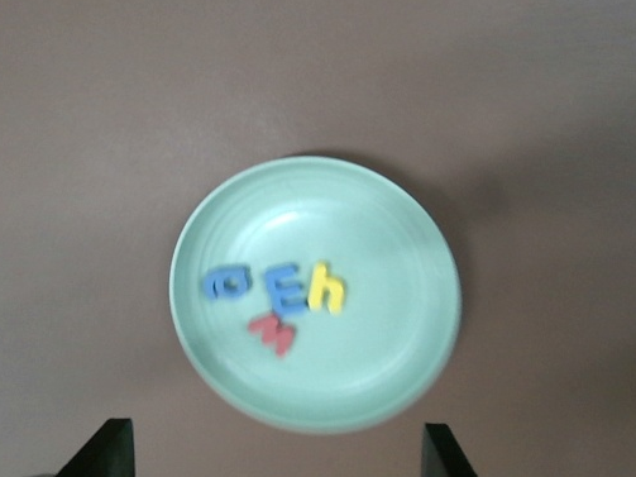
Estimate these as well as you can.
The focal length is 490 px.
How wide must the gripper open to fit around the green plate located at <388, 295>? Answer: Approximately 20.8 cm.
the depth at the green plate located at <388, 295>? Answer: Depth: 34.8 cm.
